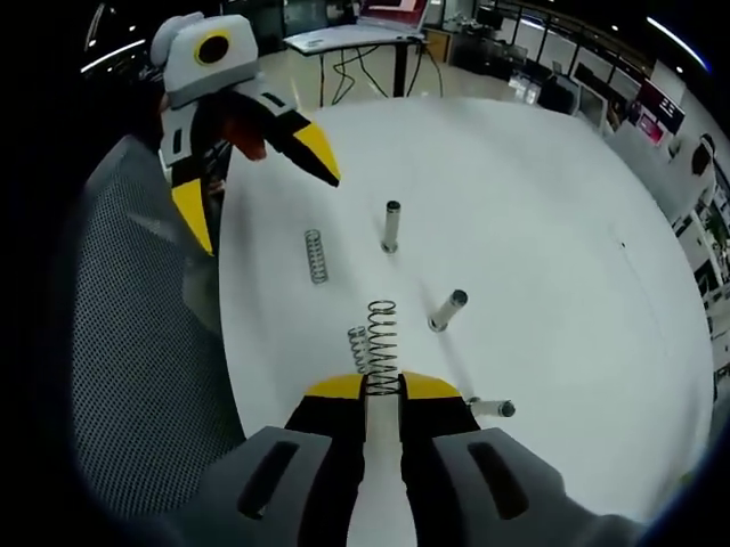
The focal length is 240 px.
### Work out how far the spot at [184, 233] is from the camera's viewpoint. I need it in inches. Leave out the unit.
8.3

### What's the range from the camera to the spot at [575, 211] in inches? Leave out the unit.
11.3

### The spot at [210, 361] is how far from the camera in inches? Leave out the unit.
7.4

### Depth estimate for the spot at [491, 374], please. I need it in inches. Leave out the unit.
6.9

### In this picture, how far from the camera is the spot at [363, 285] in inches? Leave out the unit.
8.6

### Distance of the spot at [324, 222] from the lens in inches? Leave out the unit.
10.0

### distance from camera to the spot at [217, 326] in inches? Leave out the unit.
8.5

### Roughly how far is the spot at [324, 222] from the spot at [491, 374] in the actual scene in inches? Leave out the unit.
8.7

